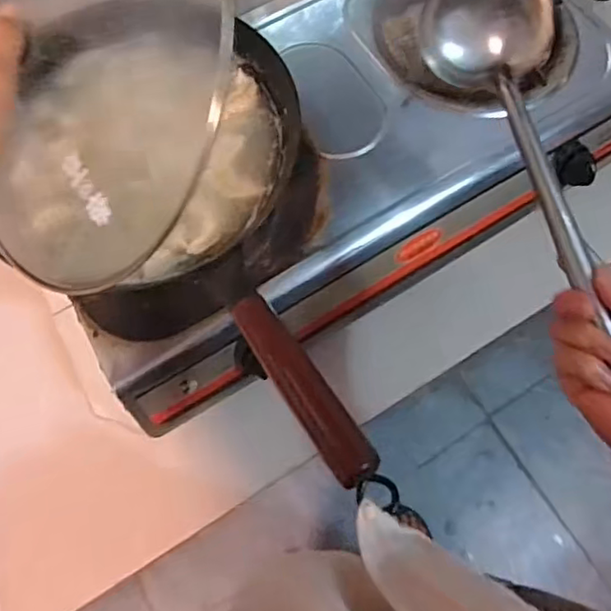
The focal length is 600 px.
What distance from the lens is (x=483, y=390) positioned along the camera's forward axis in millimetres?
1359

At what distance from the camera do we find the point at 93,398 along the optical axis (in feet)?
2.300

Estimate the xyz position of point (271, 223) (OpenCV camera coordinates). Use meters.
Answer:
(-0.036, -0.091, 0.632)

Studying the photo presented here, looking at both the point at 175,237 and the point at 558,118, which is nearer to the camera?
the point at 175,237

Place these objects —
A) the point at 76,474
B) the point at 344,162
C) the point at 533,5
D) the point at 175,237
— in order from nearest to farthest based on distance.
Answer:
the point at 533,5 < the point at 175,237 < the point at 344,162 < the point at 76,474

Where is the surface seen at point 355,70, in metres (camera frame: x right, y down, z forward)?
(0.062, -0.294, 0.712)

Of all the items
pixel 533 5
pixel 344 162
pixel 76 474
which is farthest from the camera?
pixel 76 474

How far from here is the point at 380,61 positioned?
2.278 ft

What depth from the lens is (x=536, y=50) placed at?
0.404 m

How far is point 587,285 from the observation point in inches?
16.11

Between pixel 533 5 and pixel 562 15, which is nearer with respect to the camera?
pixel 533 5

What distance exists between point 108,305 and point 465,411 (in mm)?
965

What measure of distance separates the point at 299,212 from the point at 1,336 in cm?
40.1

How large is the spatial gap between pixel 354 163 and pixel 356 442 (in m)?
0.350

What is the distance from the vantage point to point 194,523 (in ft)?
2.310

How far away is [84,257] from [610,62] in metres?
0.630

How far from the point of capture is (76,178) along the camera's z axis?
1.165 ft

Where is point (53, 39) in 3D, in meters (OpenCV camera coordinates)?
(-0.251, -0.265, 0.555)

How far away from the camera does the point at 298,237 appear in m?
0.636

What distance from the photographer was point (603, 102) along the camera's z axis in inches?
26.21

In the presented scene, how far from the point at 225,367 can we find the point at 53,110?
0.320 m

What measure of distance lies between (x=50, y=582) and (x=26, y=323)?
286 millimetres

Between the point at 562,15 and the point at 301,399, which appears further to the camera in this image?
the point at 562,15
